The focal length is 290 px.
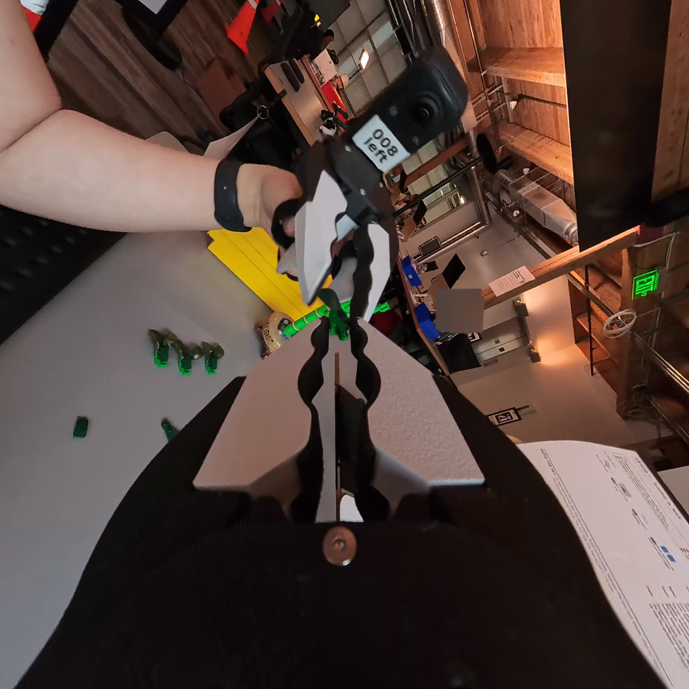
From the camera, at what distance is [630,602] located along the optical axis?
0.35 meters

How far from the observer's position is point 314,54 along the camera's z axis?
3486 millimetres

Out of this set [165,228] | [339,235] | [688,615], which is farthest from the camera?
[688,615]

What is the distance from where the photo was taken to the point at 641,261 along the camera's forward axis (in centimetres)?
317.5

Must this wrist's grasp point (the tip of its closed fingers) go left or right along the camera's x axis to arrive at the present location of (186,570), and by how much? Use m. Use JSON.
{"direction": "left", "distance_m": 0.024}

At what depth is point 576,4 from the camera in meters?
1.89

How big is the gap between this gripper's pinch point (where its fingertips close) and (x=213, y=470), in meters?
0.10

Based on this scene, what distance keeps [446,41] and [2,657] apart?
7227 millimetres

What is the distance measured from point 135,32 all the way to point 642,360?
269.06 inches

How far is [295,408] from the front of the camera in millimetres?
83

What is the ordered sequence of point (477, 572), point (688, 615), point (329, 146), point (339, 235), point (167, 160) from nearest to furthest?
1. point (477, 572)
2. point (329, 146)
3. point (339, 235)
4. point (167, 160)
5. point (688, 615)

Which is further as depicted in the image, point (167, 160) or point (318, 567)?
point (167, 160)

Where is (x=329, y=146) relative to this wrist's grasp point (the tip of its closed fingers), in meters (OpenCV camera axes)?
(-0.009, -0.130, 0.057)

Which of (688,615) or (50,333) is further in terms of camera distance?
(688,615)

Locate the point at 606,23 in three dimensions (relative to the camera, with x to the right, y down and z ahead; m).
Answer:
(1.752, -2.148, 1.933)

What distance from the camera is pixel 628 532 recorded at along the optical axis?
399 mm

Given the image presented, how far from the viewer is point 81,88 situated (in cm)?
135.5

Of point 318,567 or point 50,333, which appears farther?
point 50,333

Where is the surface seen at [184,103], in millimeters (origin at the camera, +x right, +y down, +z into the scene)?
(-1156, -1742, 2090)

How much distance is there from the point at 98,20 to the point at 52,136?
2.49 m

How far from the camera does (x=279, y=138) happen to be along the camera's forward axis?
1.69m

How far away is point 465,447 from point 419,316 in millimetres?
2480

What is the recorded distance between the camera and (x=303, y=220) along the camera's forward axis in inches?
6.76

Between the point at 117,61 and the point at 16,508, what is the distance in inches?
97.75

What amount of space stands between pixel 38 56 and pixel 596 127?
3.42 m

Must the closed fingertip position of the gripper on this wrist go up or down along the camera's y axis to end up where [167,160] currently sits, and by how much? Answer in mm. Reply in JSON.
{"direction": "up", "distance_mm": 160}

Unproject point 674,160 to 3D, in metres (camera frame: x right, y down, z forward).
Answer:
(2.841, -1.587, 2.489)
